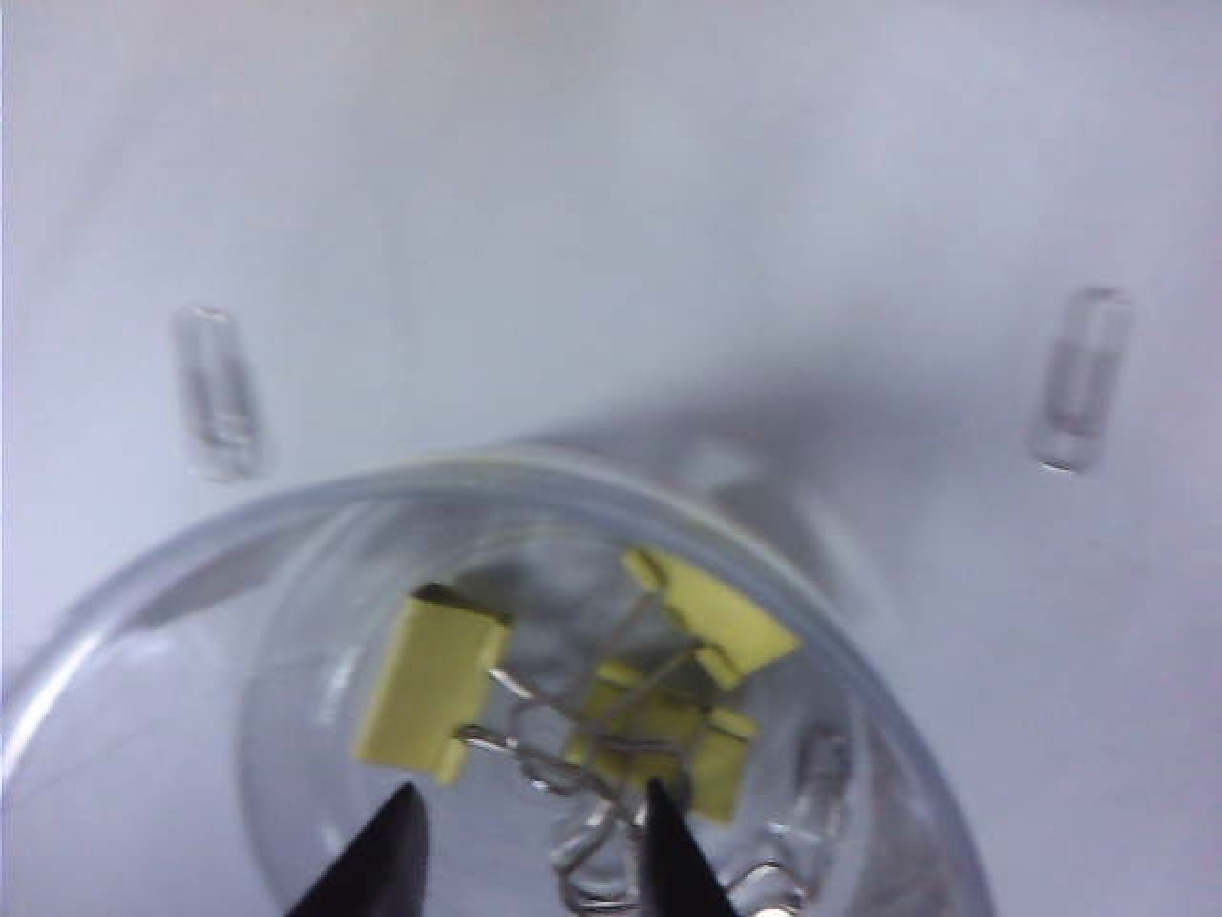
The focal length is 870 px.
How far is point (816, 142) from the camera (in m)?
0.135
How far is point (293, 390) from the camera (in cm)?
14.1
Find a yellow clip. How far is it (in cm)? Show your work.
Position in the image: (430, 692)
Edge pixels: (403, 769), (463, 600)
Size in the image = sqrt((463 - 403)^2 + (769 - 600)^2) = 179 px
Physical size ≈ 2.6 cm
Distance = focal length * physical size / size in the image = 870 * 2.6 / 179 = 12.6 cm
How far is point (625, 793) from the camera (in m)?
0.133
